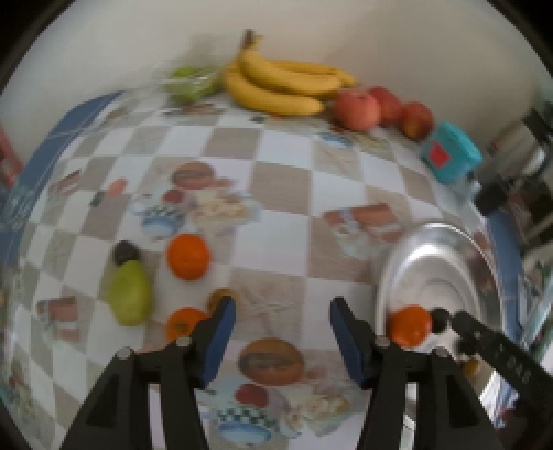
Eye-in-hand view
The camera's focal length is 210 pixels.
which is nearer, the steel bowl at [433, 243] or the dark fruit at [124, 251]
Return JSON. {"value": "dark fruit"}
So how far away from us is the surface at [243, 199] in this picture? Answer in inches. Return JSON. {"value_in": 8.3}
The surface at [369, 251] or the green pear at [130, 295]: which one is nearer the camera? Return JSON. {"value": "green pear at [130, 295]"}
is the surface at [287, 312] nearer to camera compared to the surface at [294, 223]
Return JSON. {"value": true}
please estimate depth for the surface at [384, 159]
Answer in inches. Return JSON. {"value_in": 10.7}
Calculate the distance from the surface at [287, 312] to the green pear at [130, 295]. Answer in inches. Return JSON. {"value_in": 5.0}
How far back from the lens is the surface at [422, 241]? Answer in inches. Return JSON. {"value_in": 7.8}
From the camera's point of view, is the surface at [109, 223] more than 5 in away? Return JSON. {"value": true}
